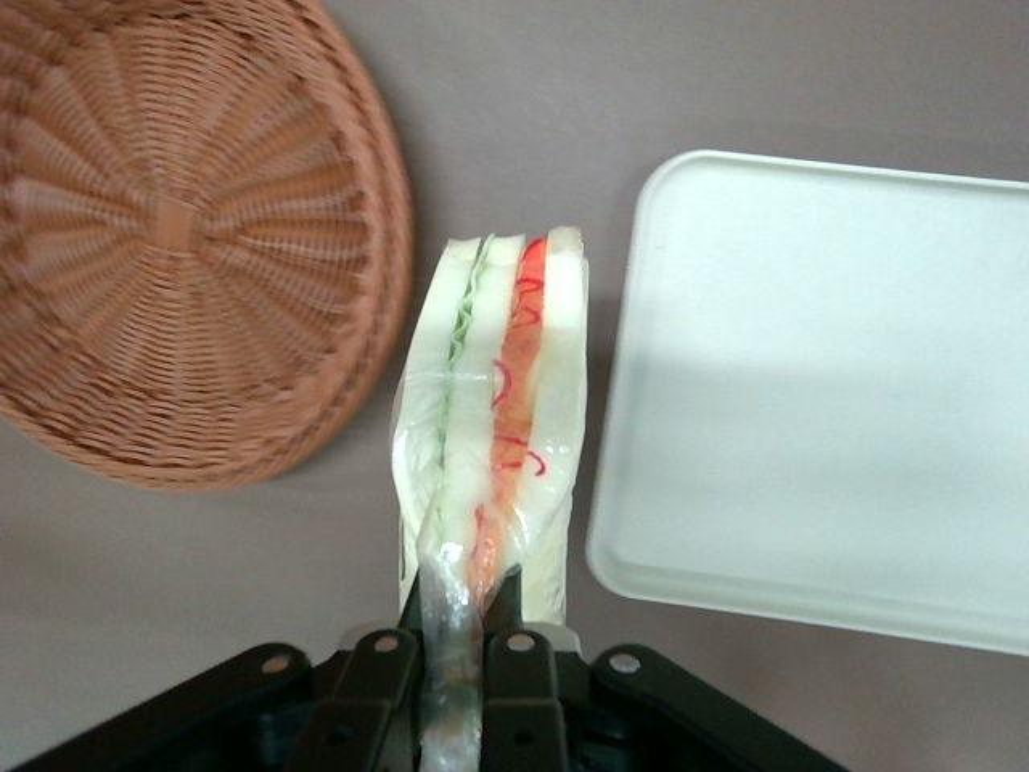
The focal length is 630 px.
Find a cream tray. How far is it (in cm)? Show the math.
Pixel: (836, 386)
Opposite edges: (804, 622), (851, 166)
Size in pixels = sqrt((851 - 804)^2 + (622 - 166)^2) = 458 px
True size ≈ 27.1 cm
Depth = focal length * true size / size in pixels = 630 * 27.1 / 458 = 37.3 cm
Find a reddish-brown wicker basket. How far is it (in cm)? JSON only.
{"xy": [179, 224], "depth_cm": 35.5}
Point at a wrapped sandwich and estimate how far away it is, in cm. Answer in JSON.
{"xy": [491, 417], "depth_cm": 16.0}
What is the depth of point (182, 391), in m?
0.385
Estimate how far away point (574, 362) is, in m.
0.171
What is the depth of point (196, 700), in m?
0.099
